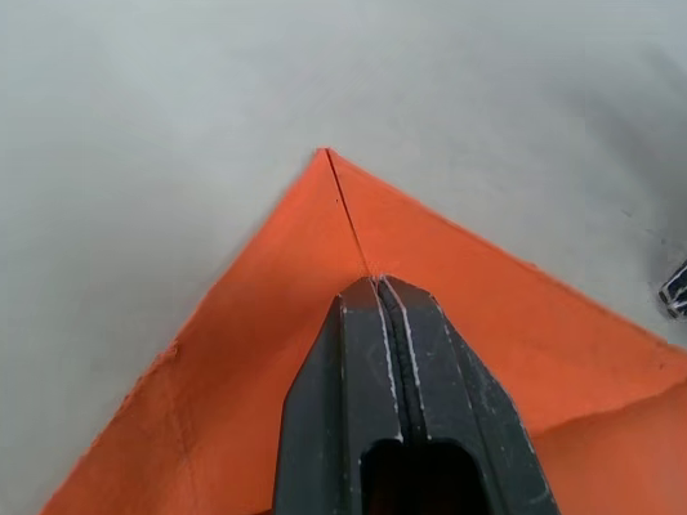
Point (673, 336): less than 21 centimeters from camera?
Yes.
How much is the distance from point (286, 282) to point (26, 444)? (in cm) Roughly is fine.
Looks like 5 centimeters.
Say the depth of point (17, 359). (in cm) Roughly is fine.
Roughly 9 centimeters.
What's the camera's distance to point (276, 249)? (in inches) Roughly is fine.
Roughly 4 inches from the viewpoint.
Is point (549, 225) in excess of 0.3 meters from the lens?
No.
